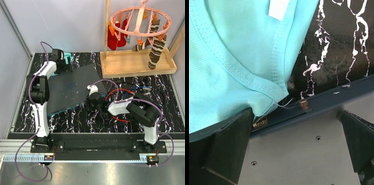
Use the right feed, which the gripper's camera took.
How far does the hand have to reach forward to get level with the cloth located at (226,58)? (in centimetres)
3.2

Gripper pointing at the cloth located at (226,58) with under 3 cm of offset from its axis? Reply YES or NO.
NO.

